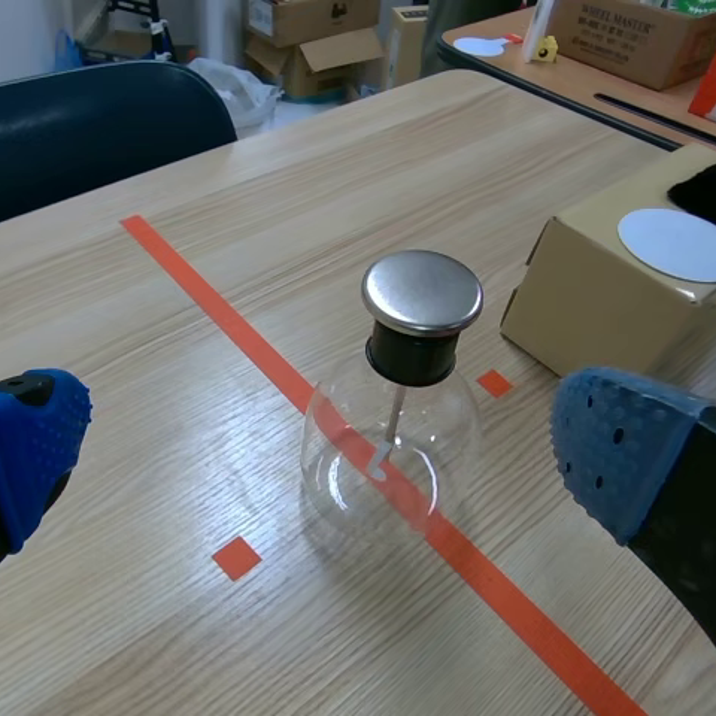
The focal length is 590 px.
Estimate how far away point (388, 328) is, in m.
0.243
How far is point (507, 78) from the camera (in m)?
0.749
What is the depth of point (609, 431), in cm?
9.3
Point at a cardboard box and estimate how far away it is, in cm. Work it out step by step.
Position in the image: (308, 26)
Opposite edges: (248, 23), (375, 23)
Apparent size = 375 - 248 = 127 px
Physical size ≈ 46.8 cm
Depth = focal length × physical size / apparent size = 590 × 46.8 / 127 = 217.4 cm
